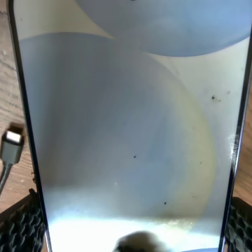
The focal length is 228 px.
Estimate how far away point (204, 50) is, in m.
0.07
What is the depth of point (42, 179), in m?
0.08
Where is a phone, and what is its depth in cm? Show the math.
Pixel: (131, 119)
Edges: (27, 125), (244, 125)
Apparent size = 244 − 27 = 217 px
Physical size ≈ 7.6 cm
Depth = focal length × physical size / apparent size = 228 × 7.6 / 217 = 8.0 cm
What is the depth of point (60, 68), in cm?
7.2
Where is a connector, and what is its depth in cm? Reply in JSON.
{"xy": [11, 147], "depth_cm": 13.3}
